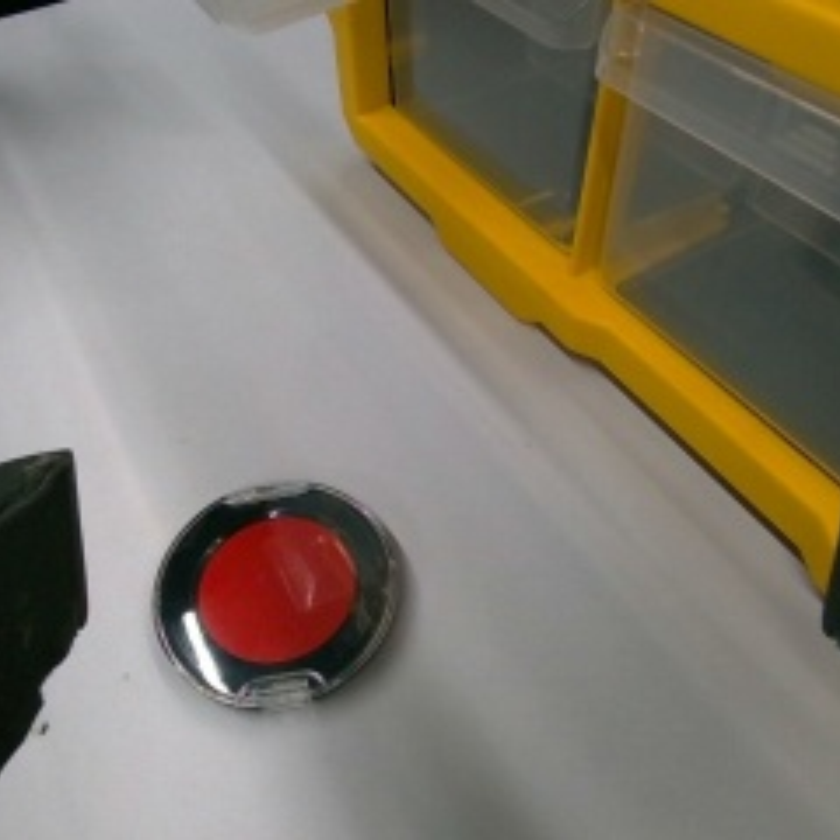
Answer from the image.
At what distance from the camera does the round compact appear?
Answer:
19.3 cm
The round compact: how wide?
Answer:
6.2 cm
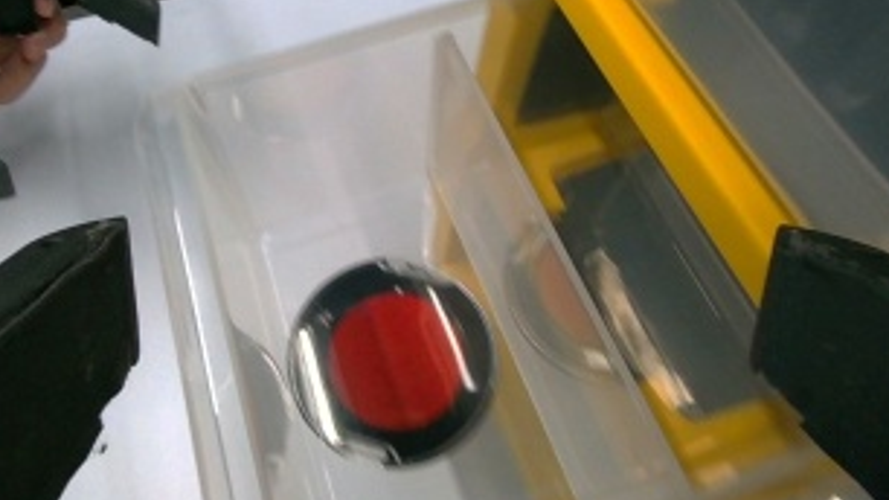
At what distance from the camera does the round compact appear?
Answer:
18.6 cm
